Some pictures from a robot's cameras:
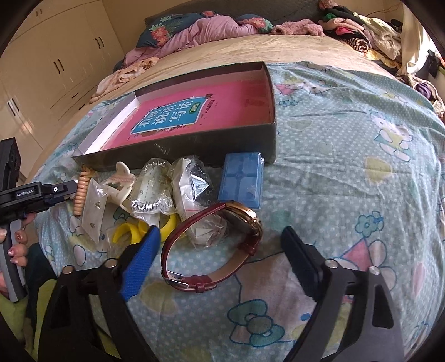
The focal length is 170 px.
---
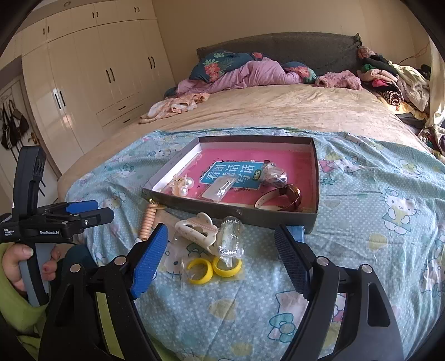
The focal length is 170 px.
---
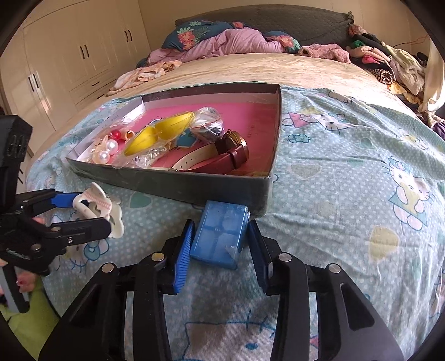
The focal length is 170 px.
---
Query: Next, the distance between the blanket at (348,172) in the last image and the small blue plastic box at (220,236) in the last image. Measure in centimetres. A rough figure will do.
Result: 13cm
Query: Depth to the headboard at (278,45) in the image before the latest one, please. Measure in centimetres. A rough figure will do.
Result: 140cm
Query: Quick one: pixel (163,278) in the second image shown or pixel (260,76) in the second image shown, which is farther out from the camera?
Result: pixel (260,76) in the second image shown
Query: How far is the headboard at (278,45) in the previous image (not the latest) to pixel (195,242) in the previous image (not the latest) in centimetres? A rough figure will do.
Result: 215cm
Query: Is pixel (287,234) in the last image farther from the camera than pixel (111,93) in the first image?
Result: no
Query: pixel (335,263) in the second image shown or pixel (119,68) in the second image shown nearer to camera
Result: pixel (335,263) in the second image shown
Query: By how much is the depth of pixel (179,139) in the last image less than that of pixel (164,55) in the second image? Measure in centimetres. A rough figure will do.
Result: 203cm
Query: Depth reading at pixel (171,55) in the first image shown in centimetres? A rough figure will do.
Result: 98cm
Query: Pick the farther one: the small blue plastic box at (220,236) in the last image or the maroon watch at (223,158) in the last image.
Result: the maroon watch
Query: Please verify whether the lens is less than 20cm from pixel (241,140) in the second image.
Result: no
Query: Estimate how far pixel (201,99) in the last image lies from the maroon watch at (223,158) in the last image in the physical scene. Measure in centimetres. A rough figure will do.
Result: 22cm
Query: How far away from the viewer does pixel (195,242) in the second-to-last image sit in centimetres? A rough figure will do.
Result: 22cm
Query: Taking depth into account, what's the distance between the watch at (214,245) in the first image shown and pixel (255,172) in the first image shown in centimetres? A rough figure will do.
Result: 6cm
